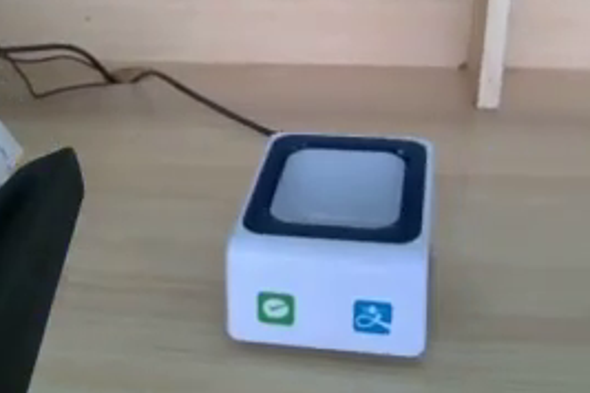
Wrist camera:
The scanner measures 0.090 metres across.
